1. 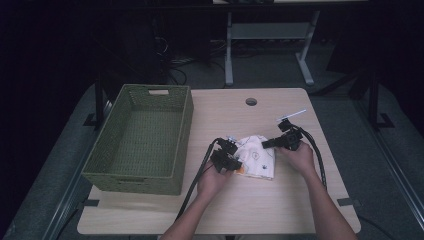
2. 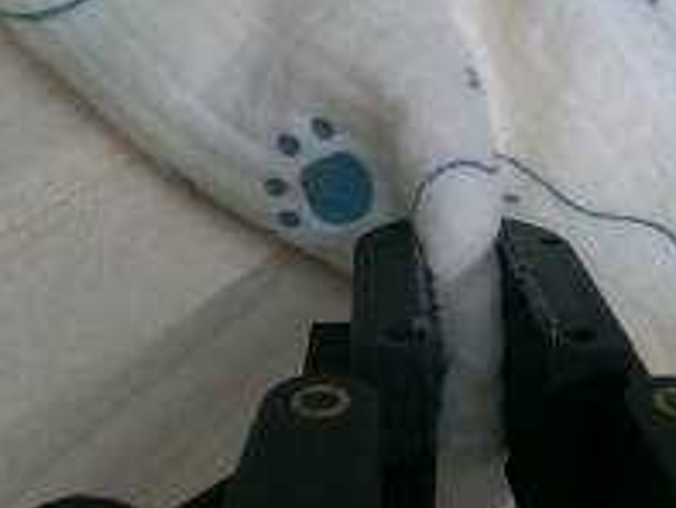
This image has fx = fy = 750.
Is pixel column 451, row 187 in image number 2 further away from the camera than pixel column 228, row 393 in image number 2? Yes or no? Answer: no
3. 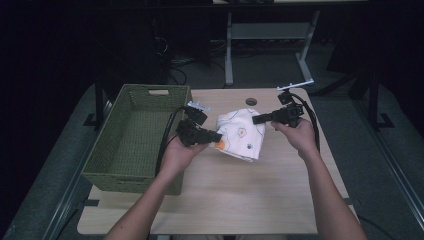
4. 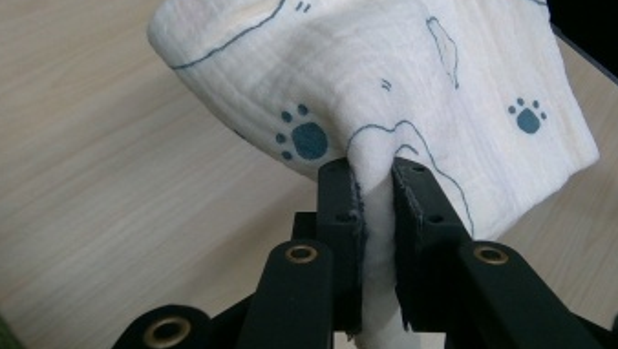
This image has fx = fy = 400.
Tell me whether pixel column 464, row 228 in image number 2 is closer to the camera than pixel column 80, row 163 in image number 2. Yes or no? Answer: yes
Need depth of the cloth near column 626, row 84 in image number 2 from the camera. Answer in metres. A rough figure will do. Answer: It's about 0.10 m away.
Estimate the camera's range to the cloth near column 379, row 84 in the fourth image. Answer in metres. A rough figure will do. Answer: Approximately 0.09 m.
